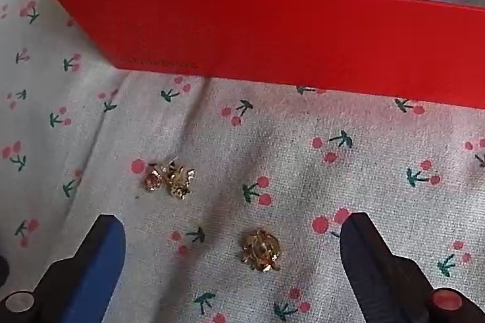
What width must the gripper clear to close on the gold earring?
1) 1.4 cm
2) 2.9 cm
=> 1) 1.4 cm
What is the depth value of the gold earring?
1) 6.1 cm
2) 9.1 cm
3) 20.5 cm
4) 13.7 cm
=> 4) 13.7 cm
